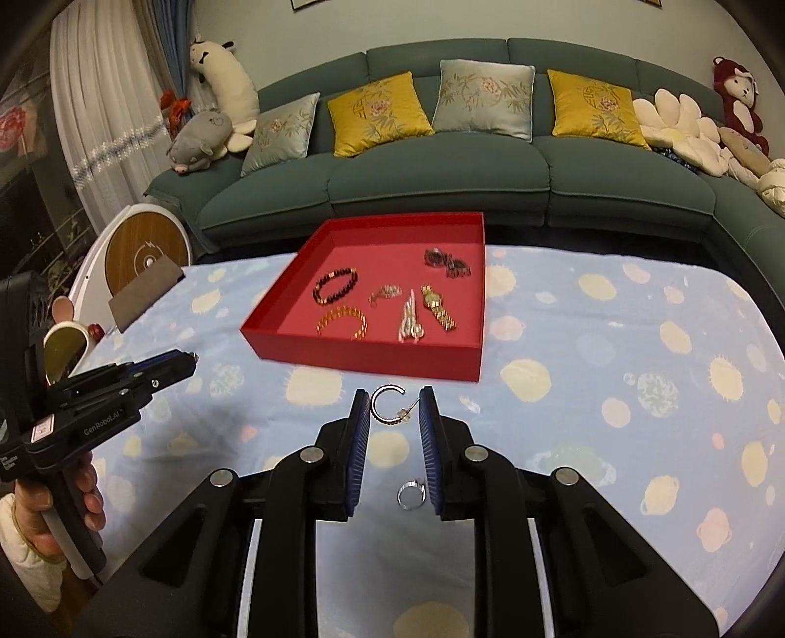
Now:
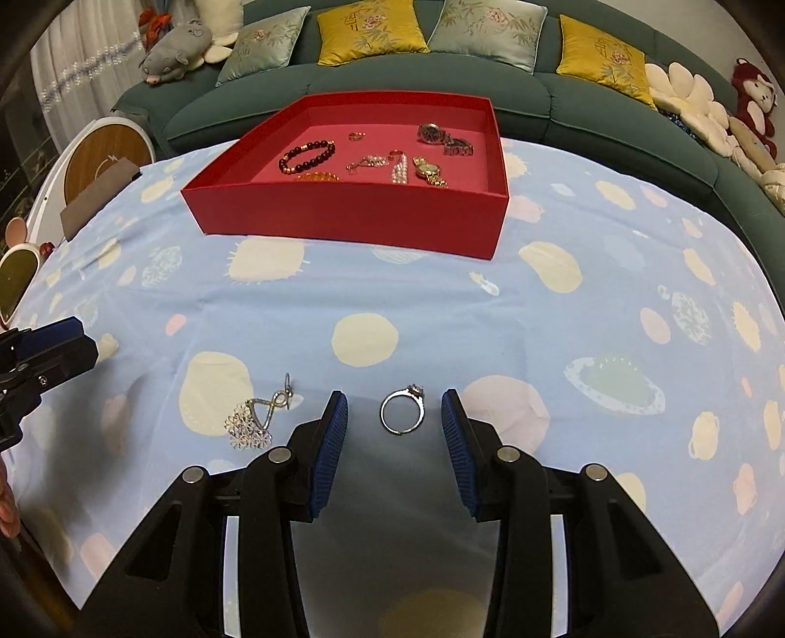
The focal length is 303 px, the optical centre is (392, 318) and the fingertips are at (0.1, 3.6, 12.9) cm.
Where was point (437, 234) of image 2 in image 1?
[437, 368]
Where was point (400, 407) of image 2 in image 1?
[410, 494]
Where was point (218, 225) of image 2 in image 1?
[271, 354]
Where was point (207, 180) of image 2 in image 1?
[259, 317]
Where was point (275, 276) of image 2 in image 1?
[323, 402]
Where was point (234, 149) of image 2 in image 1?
[277, 286]
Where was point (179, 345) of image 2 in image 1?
[253, 450]
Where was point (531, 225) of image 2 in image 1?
[513, 343]
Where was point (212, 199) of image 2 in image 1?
[267, 339]
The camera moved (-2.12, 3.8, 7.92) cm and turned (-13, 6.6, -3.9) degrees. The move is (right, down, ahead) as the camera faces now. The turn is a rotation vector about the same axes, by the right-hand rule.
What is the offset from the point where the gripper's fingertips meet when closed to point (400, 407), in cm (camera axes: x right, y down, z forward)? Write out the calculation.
Match in image 1: (410, 494)
Lens distortion: noticeable, but triangulation still works here
Without the rotation = (410, 494) rotated by (13, -6.6, 3.9) degrees = (366, 411)
Shift in x = 366 - 400 = -34 px
Pixels from centre = 366 - 392 = -26 px
Depth = (focal length × move right - pixels from centre × move ahead) / shift = (303 × (-2.12) - (-26) × 7.92) / (-34) = (-642.36 - (-205.92)) / (-34) = -436.44 / (-34) = 12.8 cm
Right of the camera = (x - centre x) × depth / focal length = (400 - 392) × 12.8 / 303 = 0.3 cm
Down from the camera = (y - centre y) × depth / focal length = (407 - 318) × 12.8 / 303 = 3.8 cm
From the fingertips = (right, down, depth) - fingertips = (0.3, 3.8, 12.8) - (0.1, 3.6, 12.9) = (0.2, 0.2, -0.1) cm
Between the fingers? yes
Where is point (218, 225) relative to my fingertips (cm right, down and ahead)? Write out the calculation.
Match in image 1: (271, 354)
Lens distortion: too large to triangulate
Estimated depth ≈ 20.9 cm
Right of the camera ≈ -14.3 cm
Down from the camera ≈ -7.7 cm
From the fingertips = (right, down, depth) - fingertips = (-14.3, -7.7, 20.9) - (0.1, 3.6, 12.9) = (-14.4, -11.3, 8.0) cm
Between the fingers? no
